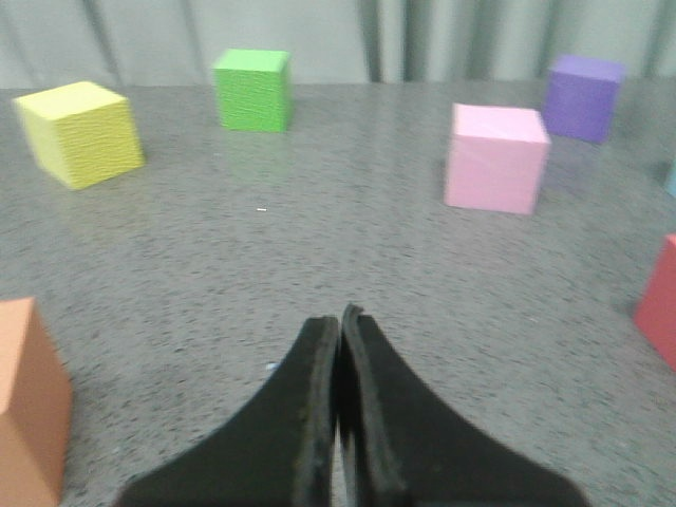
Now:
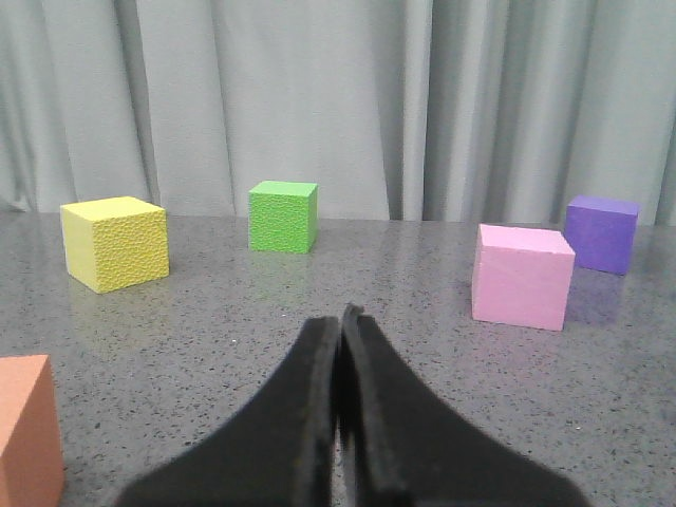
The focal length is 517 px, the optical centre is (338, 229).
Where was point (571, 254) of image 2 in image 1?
[544, 141]
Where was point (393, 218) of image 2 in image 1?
[371, 78]
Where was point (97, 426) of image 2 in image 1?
[94, 336]
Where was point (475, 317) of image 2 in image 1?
[449, 203]
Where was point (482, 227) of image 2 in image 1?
[458, 109]
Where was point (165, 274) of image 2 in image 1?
[139, 164]
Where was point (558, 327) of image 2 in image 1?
[526, 212]
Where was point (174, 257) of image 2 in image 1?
[146, 143]
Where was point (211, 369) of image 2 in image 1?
[195, 272]
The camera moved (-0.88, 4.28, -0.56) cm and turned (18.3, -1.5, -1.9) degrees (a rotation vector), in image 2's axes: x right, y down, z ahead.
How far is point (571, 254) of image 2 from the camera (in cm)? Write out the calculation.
In image 1: (544, 141)
Lens distortion: small
With the camera's turn undone = (544, 141) rotated by (-18.3, 1.5, 1.9) degrees = (560, 315)
Disparity in y = 315 − 254 = 61 px
Pixels from centre = 315 − 229 = 86 px
Depth = (focal length × move down − pixels from centre × move ahead) ÷ disparity = (517 × 4.28 − 86 × (-0.56)) ÷ 61 = (2212.76 − (-48.16)) ÷ 61 = 2260.92 ÷ 61 = 37.1 cm
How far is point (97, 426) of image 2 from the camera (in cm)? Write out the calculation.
In image 1: (94, 336)
Lens distortion: small
With the camera's turn undone = (94, 336) rotated by (-18.3, 1.5, 1.9) degrees = (74, 515)
Disparity in y = 515 − 426 = 89 px
Pixels from centre = 515 − 229 = 286 px
Depth = (focal length × move down − pixels from centre × move ahead) ÷ disparity = (517 × 4.28 − 286 × (-0.56)) ÷ 89 = (2212.76 − (-160.16)) ÷ 89 = 2372.92 ÷ 89 = 26.7 cm
